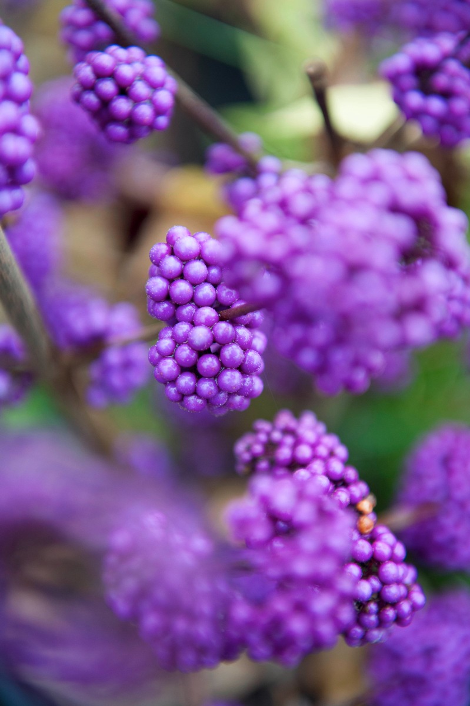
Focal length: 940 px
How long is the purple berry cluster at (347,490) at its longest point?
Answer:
1.5 inches
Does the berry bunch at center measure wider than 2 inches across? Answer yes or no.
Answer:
no
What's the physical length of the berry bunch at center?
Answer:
1.1 inches
